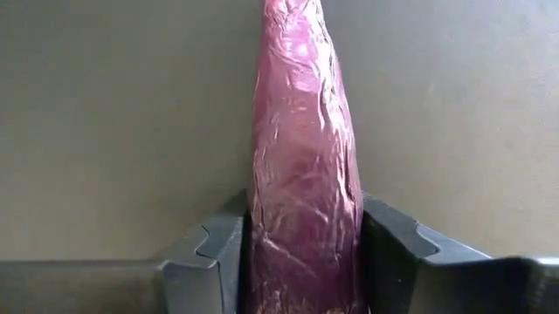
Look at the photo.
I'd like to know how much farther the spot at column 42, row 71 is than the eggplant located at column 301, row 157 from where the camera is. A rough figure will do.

Approximately 2 inches.

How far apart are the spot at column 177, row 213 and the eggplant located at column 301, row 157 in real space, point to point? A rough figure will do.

Approximately 3 inches.

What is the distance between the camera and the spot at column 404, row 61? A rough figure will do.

Approximately 5 inches.

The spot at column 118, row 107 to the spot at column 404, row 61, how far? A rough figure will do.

Approximately 5 inches.

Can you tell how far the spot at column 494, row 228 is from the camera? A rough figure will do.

Approximately 5 inches.

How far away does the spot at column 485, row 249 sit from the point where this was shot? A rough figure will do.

Approximately 5 inches.

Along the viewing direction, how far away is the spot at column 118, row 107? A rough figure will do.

Approximately 5 inches.

